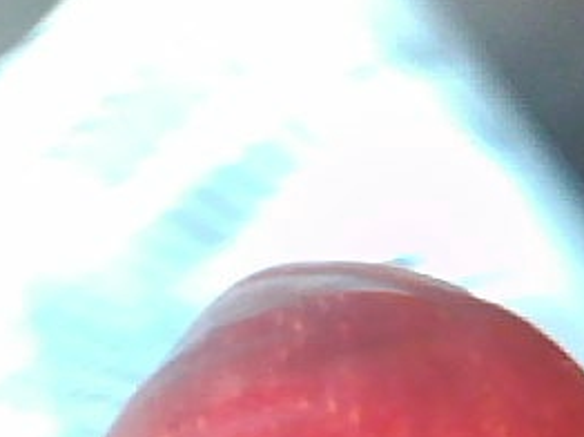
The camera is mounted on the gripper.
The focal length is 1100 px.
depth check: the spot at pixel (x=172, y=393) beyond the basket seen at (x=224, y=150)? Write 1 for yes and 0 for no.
0

